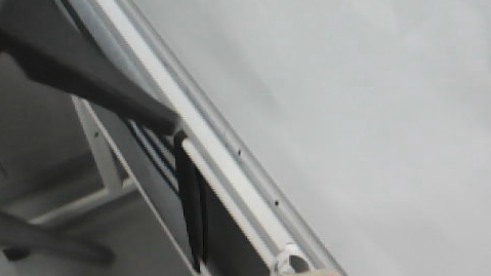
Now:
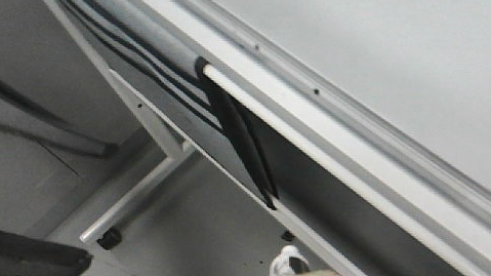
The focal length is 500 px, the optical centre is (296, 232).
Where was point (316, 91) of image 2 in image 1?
[276, 202]
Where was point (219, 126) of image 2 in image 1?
[176, 188]
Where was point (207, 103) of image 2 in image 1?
[173, 166]
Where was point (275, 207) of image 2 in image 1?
[200, 271]
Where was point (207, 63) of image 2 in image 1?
[186, 137]
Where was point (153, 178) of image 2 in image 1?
[83, 204]
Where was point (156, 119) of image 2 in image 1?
[107, 150]
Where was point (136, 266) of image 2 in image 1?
out of view
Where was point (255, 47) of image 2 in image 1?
[238, 152]
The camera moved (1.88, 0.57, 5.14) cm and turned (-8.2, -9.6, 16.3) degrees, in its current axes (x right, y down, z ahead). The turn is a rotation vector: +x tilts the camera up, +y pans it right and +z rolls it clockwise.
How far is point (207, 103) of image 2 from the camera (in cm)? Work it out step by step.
Same point in image 1: (173, 166)
Lens distortion: small
With the camera's turn undone = (173, 166) rotated by (8.2, 9.6, -16.3) degrees = (233, 121)
Shift in x = 233 - 207 = 26 px
Pixels from centre = 233 - 296 = -63 px
Depth = (focal length * move right - pixels from centre * move ahead) / shift = (500 * 1.88 - (-63) * 5.14) / 26 = (940 - (-323.82)) / 26 = 1263.82 / 26 = 48.6 cm
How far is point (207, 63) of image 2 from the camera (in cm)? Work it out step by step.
Same point in image 1: (186, 137)
Lens distortion: small
With the camera's turn undone = (186, 137) rotated by (8.2, 9.6, -16.3) degrees = (236, 88)
Shift in x = 236 - 207 = 29 px
Pixels from centre = 236 - 296 = -60 px
Depth = (focal length * move right - pixels from centre * move ahead) / shift = (500 * 1.88 - (-60) * 5.14) / 29 = (940 - (-308.4)) / 29 = 1248.4 / 29 = 43.0 cm
